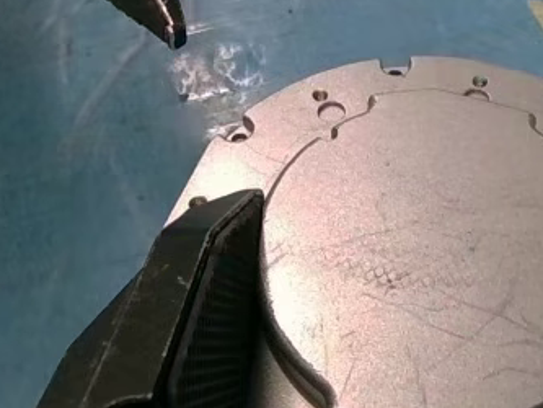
Which of the round silvery lid at (x=434, y=245) and the point at (x=64, y=322) is at the greater distance from the camera? Reply in plain English.
Between the round silvery lid at (x=434, y=245) and the point at (x=64, y=322), the object deeper in the scene is the point at (x=64, y=322).
Depth-wise, which is further back, the point at (x=370, y=279) or the point at (x=286, y=137)? Reply in plain English.
Of the point at (x=370, y=279) and the point at (x=286, y=137), the one with the larger depth is the point at (x=286, y=137).
What depth does the camera see the point at (x=353, y=330) at? Reply in plain English.
The picture puts the point at (x=353, y=330) at a depth of 8.6 centimetres.
Estimate how far from the lens the point at (x=455, y=368) is. Reply in plain English.
Looking through the camera, the point at (x=455, y=368) is about 8.1 centimetres away.
What's the camera's distance to the point at (x=284, y=208)? Reply in plain English.
Relative to the camera, the point at (x=284, y=208) sits at a depth of 10.0 centimetres.
Measure how far the point at (x=286, y=137) and the round silvery lid at (x=434, y=245) are from each other. Reply in plain English.
A string stretched from the point at (x=286, y=137) to the round silvery lid at (x=434, y=245) would measure 3.6 centimetres.
Quick check: how far is the point at (x=367, y=310) from the point at (x=64, y=322)? Reply in plain English.
The segment joining the point at (x=367, y=310) and the point at (x=64, y=322) has a length of 8.4 centimetres.
